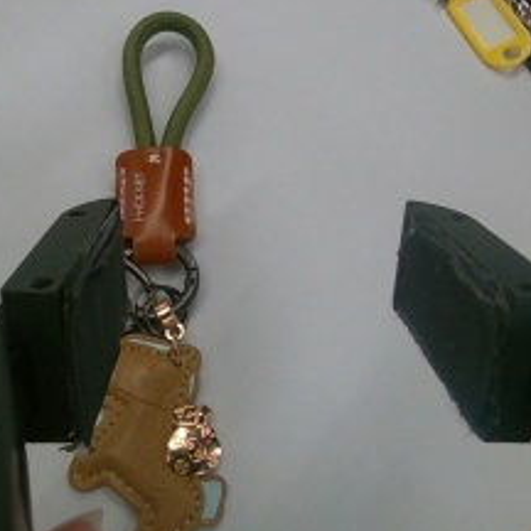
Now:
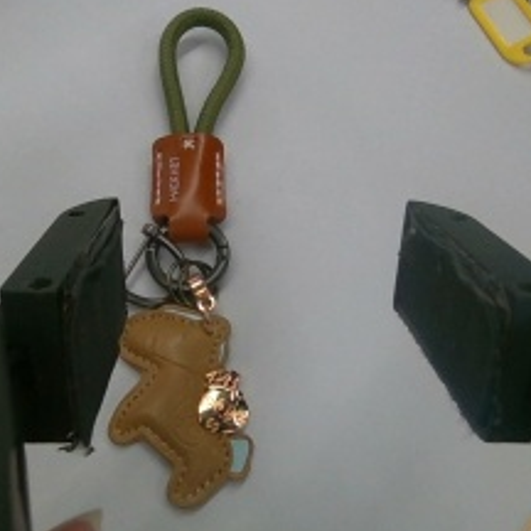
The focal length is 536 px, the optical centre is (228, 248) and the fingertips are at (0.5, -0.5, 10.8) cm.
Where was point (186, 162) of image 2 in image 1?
[151, 178]
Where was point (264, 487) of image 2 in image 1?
[240, 525]
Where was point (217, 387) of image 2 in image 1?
[187, 424]
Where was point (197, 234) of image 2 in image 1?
[165, 256]
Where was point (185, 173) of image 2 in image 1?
[151, 190]
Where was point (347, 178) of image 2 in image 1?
[326, 188]
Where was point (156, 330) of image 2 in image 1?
[120, 363]
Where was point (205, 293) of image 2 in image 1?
[173, 321]
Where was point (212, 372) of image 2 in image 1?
[181, 408]
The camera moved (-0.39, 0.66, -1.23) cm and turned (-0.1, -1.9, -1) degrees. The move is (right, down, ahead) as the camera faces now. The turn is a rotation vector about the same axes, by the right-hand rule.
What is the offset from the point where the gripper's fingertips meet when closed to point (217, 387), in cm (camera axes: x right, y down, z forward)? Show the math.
In image 1: (187, 424)
Lens distortion: small
With the camera's turn undone = (187, 424) rotated by (0.1, 1.9, 1) degrees = (202, 422)
Shift in y = 422 - 387 = 35 px
Pixels from centre = 422 - 248 = 174 px
Depth = (focal length · move down - pixels from centre · move ahead) / shift = (536 · 0.66 - 174 · (-1.23)) / 35 = (353.76 - (-214.02)) / 35 = 567.78 / 35 = 16.2 cm
Right of the camera = (x - centre x) · depth / focal length = (217 - 228) · 16.2 / 536 = -0.3 cm
Down from the camera = (y - centre y) · depth / focal length = (387 - 248) · 16.2 / 536 = 4.2 cm
Offset = (right, down, depth) - fingertips = (-0.3, 4.2, 16.2) - (0.5, -0.5, 10.8) = (-0.8, 4.7, 5.4) cm
Between the fingers? no
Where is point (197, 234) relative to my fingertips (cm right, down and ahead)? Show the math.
In image 1: (165, 256)
Lens distortion: small
With the camera's turn undone = (165, 256) rotated by (0.1, 1.9, 1) degrees = (183, 254)
Shift in y = 254 - 234 = 20 px
Pixels from centre = 254 - 248 = 6 px
Depth = (focal length · move down - pixels from centre · move ahead) / shift = (536 · 0.66 - 6 · (-1.23)) / 20 = (353.76 - (-7.38)) / 20 = 361.14 / 20 = 18.1 cm
Right of the camera = (x - centre x) · depth / focal length = (197 - 228) · 18.1 / 536 = -1.0 cm
Down from the camera = (y - centre y) · depth / focal length = (234 - 248) · 18.1 / 536 = -0.5 cm
Offset = (right, down, depth) - fingertips = (-1.0, -0.5, 18.1) - (0.5, -0.5, 10.8) = (-1.5, 0.0, 7.3) cm
Between the fingers? no
